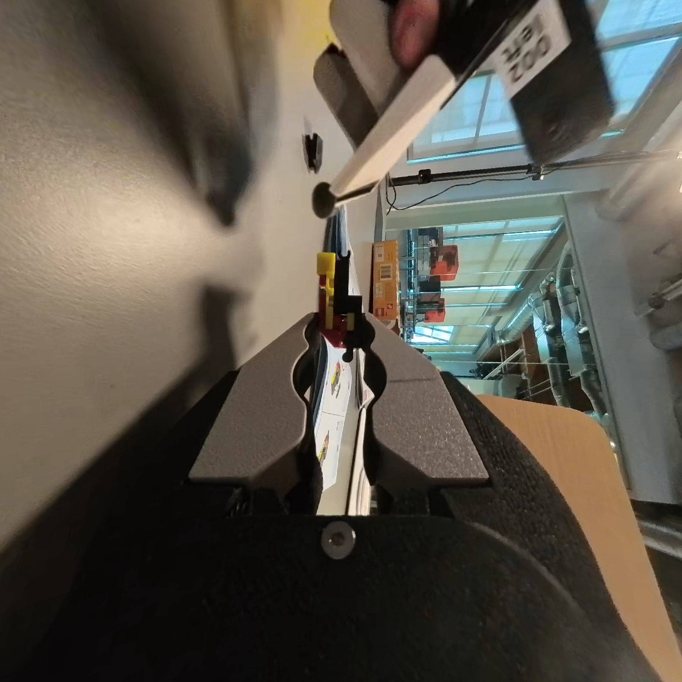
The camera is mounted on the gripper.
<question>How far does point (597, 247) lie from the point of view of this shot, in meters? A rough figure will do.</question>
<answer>2.8 metres</answer>
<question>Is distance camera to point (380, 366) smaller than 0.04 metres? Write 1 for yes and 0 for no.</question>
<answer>0</answer>
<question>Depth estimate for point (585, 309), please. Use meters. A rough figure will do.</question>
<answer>2.7 metres</answer>
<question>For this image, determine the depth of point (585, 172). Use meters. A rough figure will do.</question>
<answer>2.9 metres</answer>
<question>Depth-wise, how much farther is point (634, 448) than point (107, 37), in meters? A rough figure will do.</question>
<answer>2.1 metres</answer>
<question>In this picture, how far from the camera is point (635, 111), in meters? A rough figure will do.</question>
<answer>2.6 metres</answer>
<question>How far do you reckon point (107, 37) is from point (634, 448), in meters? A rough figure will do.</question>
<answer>3.3 metres</answer>
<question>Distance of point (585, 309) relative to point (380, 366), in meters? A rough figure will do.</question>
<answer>3.5 metres</answer>
